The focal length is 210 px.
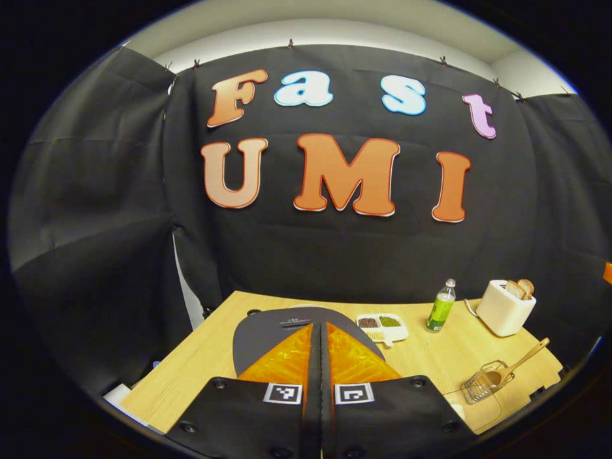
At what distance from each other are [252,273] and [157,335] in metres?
0.67

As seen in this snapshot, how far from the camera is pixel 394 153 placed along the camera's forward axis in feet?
2.15

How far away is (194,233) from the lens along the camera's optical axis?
3.101 ft

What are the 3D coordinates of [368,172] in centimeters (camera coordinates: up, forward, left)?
(22.8, 68.4, -21.5)

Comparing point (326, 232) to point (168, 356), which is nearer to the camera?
point (168, 356)

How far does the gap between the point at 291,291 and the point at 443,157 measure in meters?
0.88

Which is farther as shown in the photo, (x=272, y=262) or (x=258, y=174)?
(x=272, y=262)

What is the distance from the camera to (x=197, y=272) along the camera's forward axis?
0.98 m

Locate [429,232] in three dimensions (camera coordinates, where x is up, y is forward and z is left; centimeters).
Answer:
(-0.8, 69.6, -47.0)

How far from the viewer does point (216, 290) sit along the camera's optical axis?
105.3cm

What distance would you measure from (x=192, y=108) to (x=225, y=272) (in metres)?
0.99

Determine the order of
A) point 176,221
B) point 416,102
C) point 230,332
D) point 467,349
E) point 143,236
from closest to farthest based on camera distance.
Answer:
point 467,349 → point 230,332 → point 416,102 → point 143,236 → point 176,221

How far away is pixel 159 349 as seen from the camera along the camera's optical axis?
2.318 ft

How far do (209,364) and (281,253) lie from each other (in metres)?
0.54

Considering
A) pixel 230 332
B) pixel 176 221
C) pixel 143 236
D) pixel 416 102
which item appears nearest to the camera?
pixel 230 332

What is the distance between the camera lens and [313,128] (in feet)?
2.26

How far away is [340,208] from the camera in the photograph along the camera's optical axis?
2.390ft

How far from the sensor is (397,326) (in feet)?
1.78

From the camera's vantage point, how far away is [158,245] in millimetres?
794

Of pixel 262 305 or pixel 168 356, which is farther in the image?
pixel 262 305

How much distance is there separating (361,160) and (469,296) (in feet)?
2.78

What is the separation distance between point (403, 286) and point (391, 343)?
351 millimetres

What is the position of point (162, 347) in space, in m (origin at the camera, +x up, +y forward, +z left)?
(-0.691, 0.734, 0.776)
